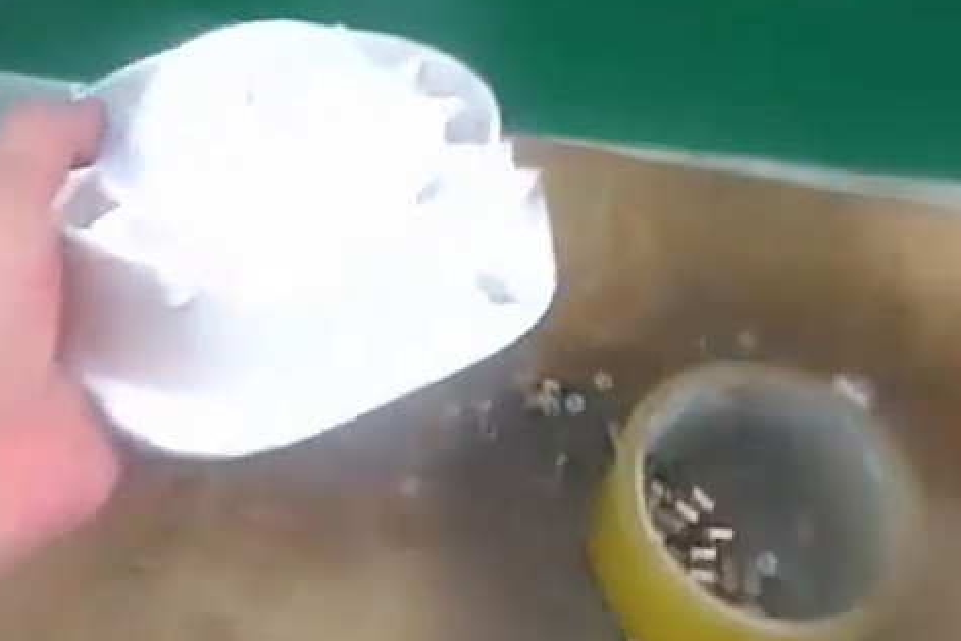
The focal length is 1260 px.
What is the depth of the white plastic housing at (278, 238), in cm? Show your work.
Edge pixels: (62, 238), (554, 241)
Real span ≈ 13.5 cm
Span in pixels = sqrt((554 - 62)^2 + (241 - 238)^2) = 492 px
Depth = focal length * real span / span in pixels = 1260 * 13.5 / 492 = 34.6 cm
